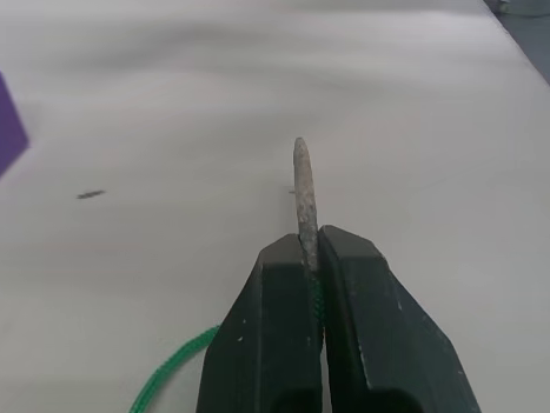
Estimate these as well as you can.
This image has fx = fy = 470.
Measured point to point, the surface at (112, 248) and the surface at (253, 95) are 8.8 cm apart.
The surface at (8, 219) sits 13.3 cm from the camera.
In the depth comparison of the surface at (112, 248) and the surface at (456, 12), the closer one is the surface at (112, 248).
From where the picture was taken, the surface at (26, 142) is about 15.5 cm away.
